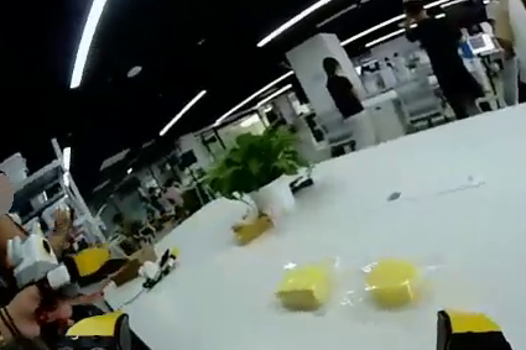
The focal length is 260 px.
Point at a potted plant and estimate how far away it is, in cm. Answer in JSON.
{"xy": [251, 170], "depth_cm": 81.6}
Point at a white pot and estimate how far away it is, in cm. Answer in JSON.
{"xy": [274, 199], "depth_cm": 93.5}
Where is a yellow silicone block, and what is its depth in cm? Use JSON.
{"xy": [303, 290], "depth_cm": 43.1}
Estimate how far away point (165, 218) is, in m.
5.713
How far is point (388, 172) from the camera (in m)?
0.821
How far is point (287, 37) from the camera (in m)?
4.942
